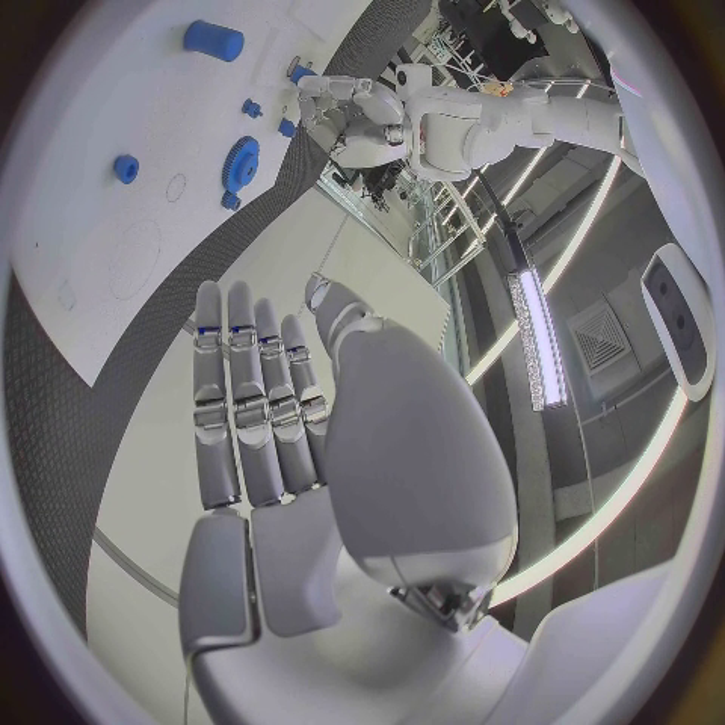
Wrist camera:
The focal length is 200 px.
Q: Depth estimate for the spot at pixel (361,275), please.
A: about 1.21 m
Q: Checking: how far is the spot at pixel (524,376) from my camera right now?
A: about 1.75 m
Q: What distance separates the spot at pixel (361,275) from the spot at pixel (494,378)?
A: about 2.01 m
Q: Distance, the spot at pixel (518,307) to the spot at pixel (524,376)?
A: about 1.76 m
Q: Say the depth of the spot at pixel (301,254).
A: about 1.08 m
